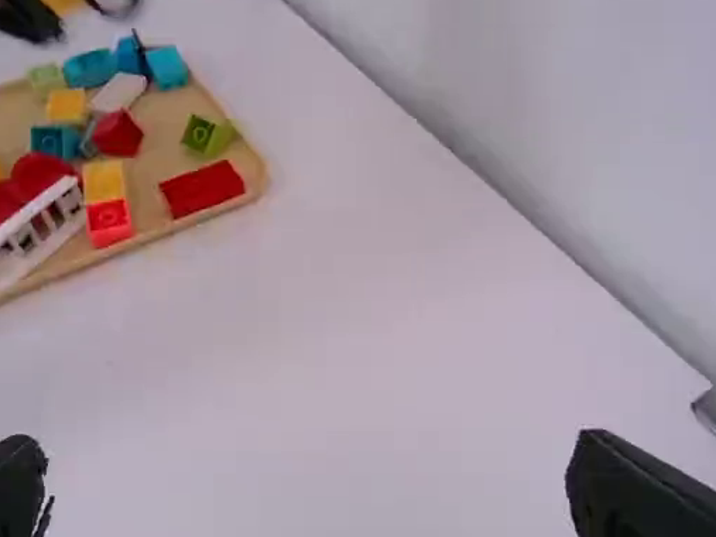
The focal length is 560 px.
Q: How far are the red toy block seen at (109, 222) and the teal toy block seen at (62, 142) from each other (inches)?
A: 4.5
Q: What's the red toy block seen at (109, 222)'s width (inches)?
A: 1.3
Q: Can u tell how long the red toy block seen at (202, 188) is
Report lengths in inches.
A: 2.5
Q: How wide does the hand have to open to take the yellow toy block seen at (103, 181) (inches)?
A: 1.3
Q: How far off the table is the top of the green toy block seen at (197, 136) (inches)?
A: 1.0
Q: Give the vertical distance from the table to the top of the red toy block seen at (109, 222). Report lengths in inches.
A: 1.0
